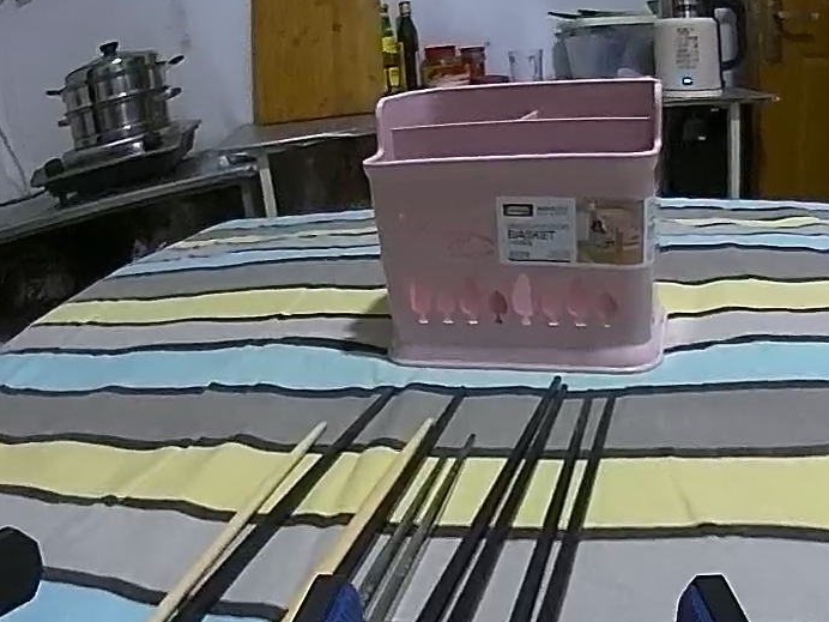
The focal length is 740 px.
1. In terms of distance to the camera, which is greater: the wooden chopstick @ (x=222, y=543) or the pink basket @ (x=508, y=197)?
The pink basket.
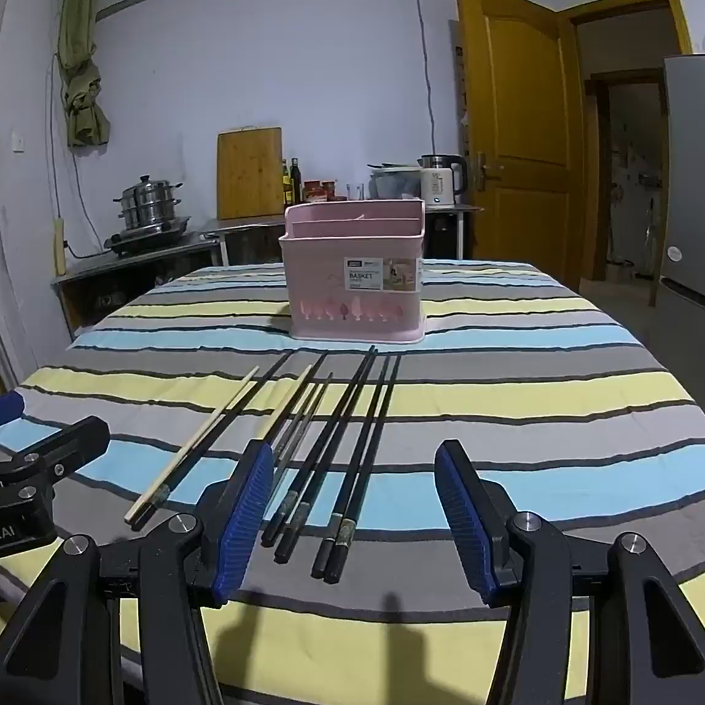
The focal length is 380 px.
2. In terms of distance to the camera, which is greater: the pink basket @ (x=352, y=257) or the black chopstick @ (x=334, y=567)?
The pink basket.
